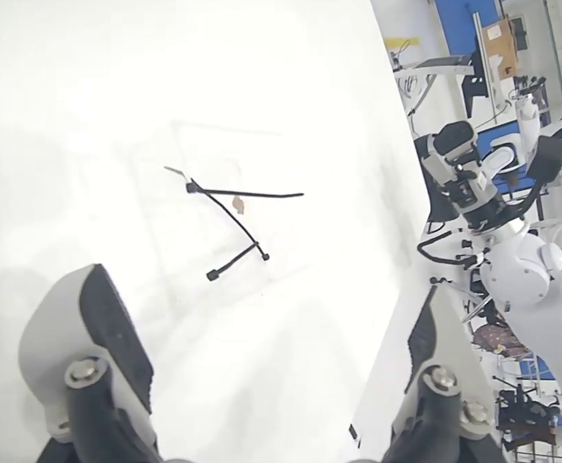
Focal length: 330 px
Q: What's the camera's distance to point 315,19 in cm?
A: 41.8 centimeters
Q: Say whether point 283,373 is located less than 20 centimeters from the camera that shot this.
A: no
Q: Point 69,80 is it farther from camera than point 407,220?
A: no
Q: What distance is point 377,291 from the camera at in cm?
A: 42.1 centimeters
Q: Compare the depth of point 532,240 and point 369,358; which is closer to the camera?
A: point 369,358
